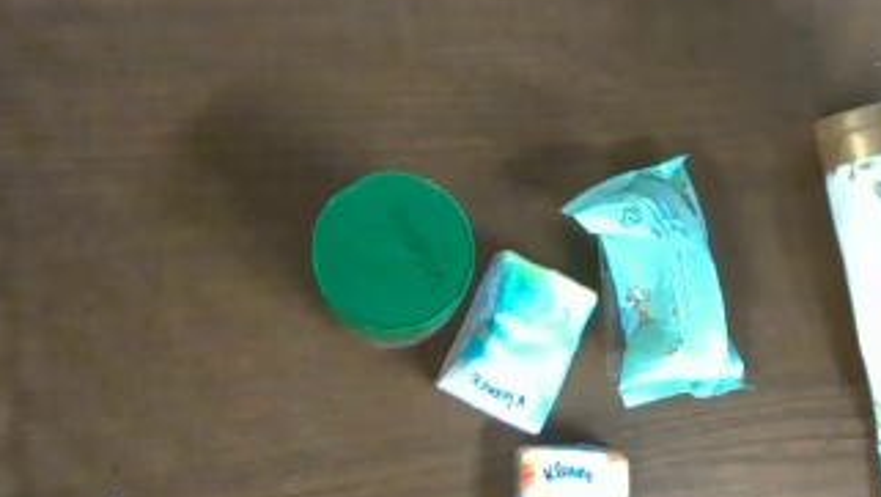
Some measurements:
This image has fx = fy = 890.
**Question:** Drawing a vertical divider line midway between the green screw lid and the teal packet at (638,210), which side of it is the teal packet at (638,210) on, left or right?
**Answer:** right

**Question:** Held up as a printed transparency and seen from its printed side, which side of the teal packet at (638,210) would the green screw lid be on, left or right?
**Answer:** left

